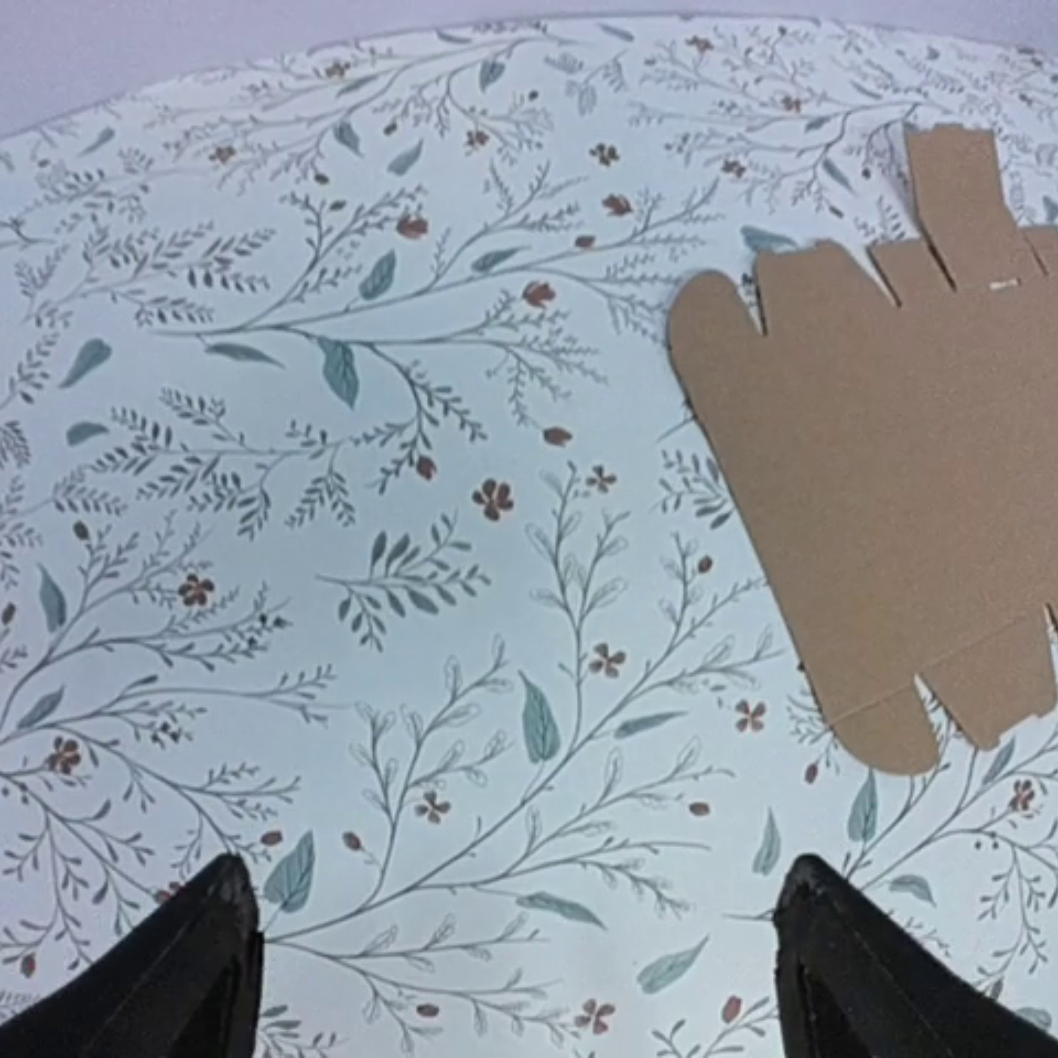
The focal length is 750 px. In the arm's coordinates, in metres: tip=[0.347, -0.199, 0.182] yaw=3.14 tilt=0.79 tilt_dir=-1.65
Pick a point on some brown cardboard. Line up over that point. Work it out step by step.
Brown cardboard: pixel (951, 452)
Spot straight below the gripper: (481, 828)
Gap right in the picture ≈ 0.229 m
Gap up in the picture ≈ 0.163 m
Picture right, in the arm's axes = (cos(yaw), sin(yaw)) = (cos(3.14), sin(3.14)) = (-1.000, 0.002)
Picture up, in the arm's axes = (-sin(yaw), cos(yaw)) = (-0.002, -1.000)
Move = gap right · picture right + gap up · picture up = 0.229 · (-1.000, 0.002) + 0.163 · (-0.002, -1.000) = (-0.229, -0.163) m
Goal = tip + move = (0.347, -0.199) + (-0.229, -0.163) = (0.118, -0.362) m
Length of the move = √((-0.229)² + (-0.163)²) = 0.281 m
Already lined up (within 0.02 m)? 0.281 ≥ 0.02, so no
